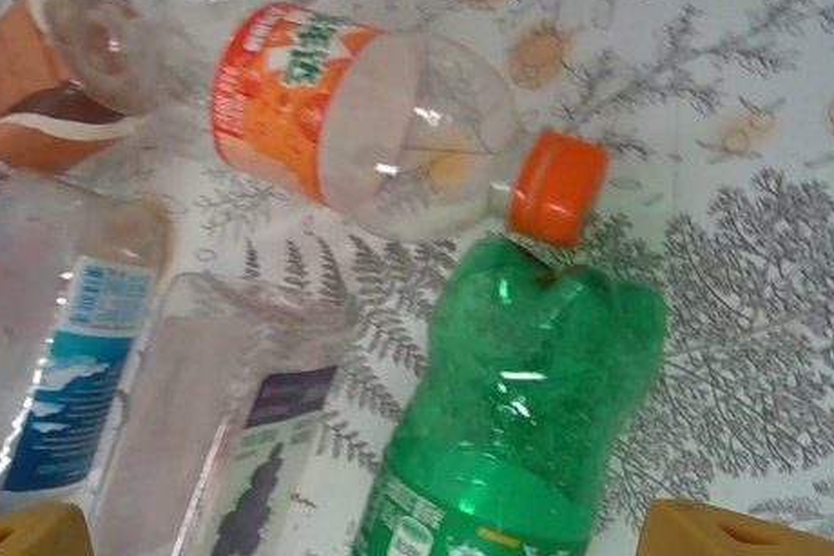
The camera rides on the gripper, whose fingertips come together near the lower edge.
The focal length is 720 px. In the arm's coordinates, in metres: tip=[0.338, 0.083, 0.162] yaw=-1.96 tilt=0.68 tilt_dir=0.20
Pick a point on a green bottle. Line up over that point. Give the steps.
Green bottle: at (546, 354)
Spot straight below the gripper: (516, 447)
Error right in the picture ≈ 0.007 m
Error up in the picture ≈ 0.023 m
Picture right, in the arm's axes = (cos(yaw), sin(yaw)) = (cos(-1.96), sin(-1.96)) = (-0.379, -0.925)
Picture up, in the arm's axes = (-sin(yaw), cos(yaw)) = (0.925, -0.379)
Move = error right × picture right + error up × picture up = 0.007 × (-0.379, -0.925) + 0.023 × (0.925, -0.379) = (0.019, -0.015) m
Goal = tip + move = (0.338, 0.083) + (0.019, -0.015) = (0.357, 0.068) m
Distance to move = √(0.019² + (-0.015)²) = 0.024 m
Lined up before moving (within 0.02 m)? 0.024 ≥ 0.02, so no
